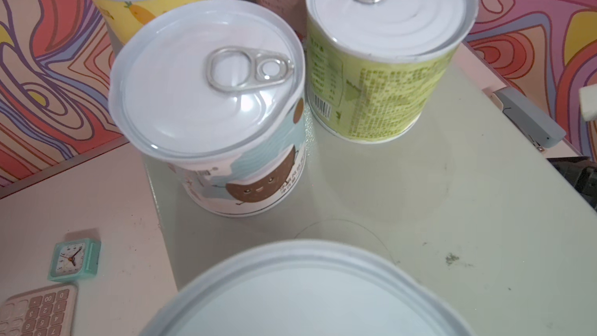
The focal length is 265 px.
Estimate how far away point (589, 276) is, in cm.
12.9
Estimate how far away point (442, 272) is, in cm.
13.1
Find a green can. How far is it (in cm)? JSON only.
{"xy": [380, 57], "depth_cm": 10.5}
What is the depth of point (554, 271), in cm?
13.0
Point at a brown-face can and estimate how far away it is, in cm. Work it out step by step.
Pixel: (209, 106)
Opposite edges: (166, 163), (291, 30)
Size in pixels = sqrt((291 - 166)**2 + (163 - 30)**2) = 183 px
Real size ~ 7.0 cm
Distance from the camera = focal length * real size / size in pixels = 265 * 7.0 / 183 = 10.1 cm
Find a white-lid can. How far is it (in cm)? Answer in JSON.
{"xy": [307, 334], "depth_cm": 7.9}
